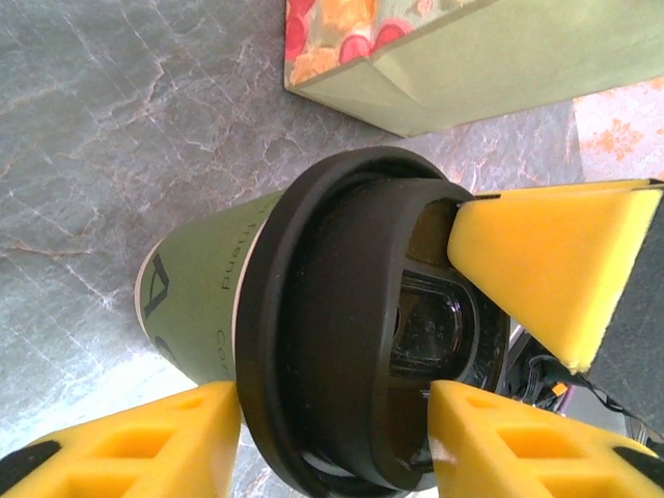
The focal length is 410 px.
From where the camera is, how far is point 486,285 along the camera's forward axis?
0.091 meters

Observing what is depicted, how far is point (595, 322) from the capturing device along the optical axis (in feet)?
0.242

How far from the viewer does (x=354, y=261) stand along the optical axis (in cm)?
7.8

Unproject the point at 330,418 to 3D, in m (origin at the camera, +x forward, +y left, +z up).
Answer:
(0.079, -0.001, -0.033)

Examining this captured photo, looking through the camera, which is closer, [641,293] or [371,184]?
[641,293]

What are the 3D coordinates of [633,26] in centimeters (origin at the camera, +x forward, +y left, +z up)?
(13.9, -10.5, 7.7)

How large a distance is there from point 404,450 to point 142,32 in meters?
0.179

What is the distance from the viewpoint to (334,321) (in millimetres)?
78

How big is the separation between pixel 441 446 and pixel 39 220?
146mm

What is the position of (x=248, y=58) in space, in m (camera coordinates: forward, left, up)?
(0.200, 0.039, 0.094)

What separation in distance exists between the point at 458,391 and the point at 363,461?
0.93 inches

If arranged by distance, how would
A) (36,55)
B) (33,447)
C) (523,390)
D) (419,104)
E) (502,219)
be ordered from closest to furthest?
(33,447), (502,219), (36,55), (419,104), (523,390)

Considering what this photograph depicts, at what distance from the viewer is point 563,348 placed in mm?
77

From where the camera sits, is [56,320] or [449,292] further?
[56,320]

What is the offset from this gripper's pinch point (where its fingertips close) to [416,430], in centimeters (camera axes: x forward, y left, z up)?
(0.1, -2.0, -0.7)

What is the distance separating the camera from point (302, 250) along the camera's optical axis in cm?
8.5

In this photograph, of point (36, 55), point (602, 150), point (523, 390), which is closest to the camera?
point (36, 55)

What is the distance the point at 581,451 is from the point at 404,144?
0.813ft

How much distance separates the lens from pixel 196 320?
105 mm

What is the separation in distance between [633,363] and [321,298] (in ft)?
0.191

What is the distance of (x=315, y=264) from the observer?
83 millimetres

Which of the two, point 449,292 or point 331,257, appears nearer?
point 331,257

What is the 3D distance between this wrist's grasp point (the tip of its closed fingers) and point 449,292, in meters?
0.040

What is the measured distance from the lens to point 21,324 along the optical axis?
0.138 meters

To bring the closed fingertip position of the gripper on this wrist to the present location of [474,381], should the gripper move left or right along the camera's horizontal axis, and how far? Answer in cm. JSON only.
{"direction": "right", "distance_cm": 3.9}

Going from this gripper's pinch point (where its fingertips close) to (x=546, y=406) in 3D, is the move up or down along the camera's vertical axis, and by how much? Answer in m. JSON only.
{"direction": "down", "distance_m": 0.144}

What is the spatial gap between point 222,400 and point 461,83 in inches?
6.83
